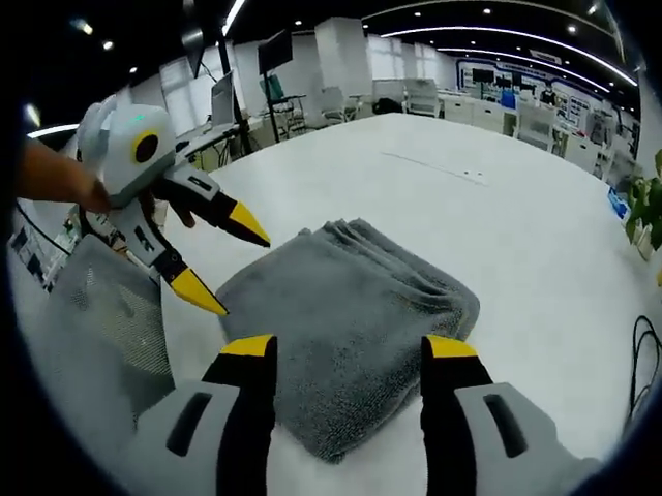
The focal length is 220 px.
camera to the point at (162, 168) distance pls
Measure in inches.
about 5.5 in
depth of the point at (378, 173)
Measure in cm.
about 43.6 cm
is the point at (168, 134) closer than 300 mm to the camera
yes
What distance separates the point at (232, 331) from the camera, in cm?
about 16.5 cm
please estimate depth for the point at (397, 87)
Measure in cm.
about 225.7 cm
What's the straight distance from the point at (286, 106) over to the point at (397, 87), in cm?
about 144.3 cm
